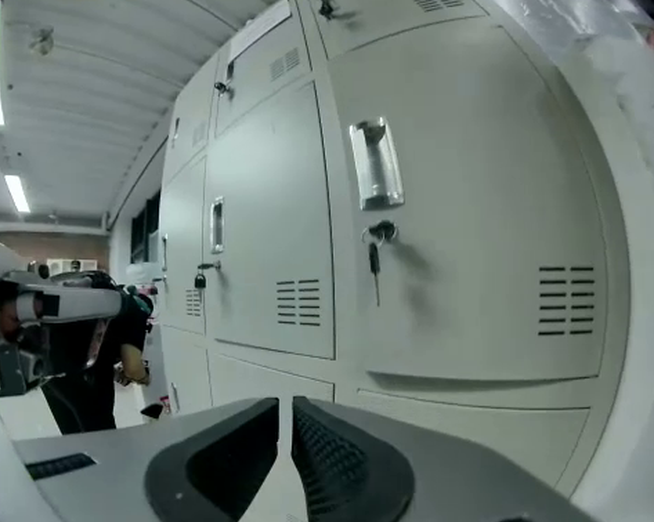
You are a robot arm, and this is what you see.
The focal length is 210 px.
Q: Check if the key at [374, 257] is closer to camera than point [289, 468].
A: yes
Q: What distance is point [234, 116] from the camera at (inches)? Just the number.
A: 15.0
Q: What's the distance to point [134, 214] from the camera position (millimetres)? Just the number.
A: 2796
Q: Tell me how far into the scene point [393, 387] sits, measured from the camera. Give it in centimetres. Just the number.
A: 20.2
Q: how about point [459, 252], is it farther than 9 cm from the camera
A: yes
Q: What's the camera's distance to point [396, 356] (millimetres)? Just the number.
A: 193
